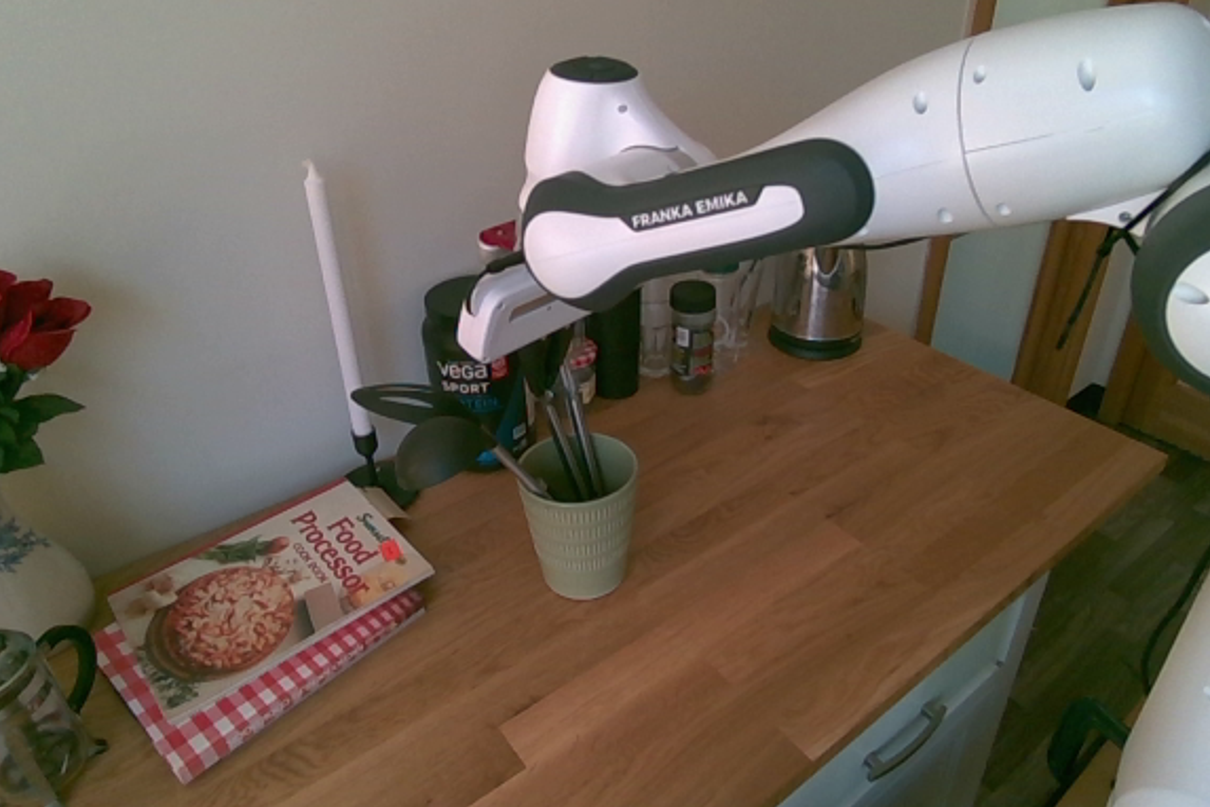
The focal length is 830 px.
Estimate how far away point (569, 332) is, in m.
0.83
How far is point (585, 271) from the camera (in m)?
0.57
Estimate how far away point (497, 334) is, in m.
0.73
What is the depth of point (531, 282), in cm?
72.5
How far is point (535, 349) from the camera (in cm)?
81.5
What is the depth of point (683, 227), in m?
0.52
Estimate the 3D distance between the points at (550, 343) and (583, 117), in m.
0.25
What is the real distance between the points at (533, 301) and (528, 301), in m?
0.006
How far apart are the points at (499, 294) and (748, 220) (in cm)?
27.4
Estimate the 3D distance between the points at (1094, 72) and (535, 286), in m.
0.45
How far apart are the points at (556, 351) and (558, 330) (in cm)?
2.8
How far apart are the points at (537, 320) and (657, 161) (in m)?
0.21
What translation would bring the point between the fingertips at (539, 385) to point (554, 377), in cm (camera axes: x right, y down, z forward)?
1.6, -0.9, -1.2
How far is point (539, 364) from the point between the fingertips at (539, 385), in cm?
5.3
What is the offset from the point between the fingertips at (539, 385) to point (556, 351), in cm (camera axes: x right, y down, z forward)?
2.1, -3.5, -3.8
